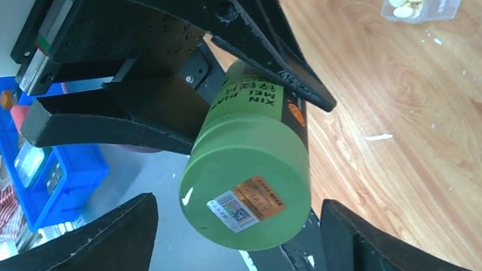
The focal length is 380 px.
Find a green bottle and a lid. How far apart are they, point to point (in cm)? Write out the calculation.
Green bottle: at (244, 191), depth ≈ 13.4 cm
Lid: at (444, 1), depth ≈ 31.2 cm
Difference in the image plane ≈ 21.9 cm
Depth difference = 31.2 − 13.4 = 17.8 cm
Distance = √(difference in the image plane² + depth difference²) = √(21.9² + 17.8²) = 28.2 cm
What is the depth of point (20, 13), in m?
0.127
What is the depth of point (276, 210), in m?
0.138
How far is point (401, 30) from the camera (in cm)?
37.0
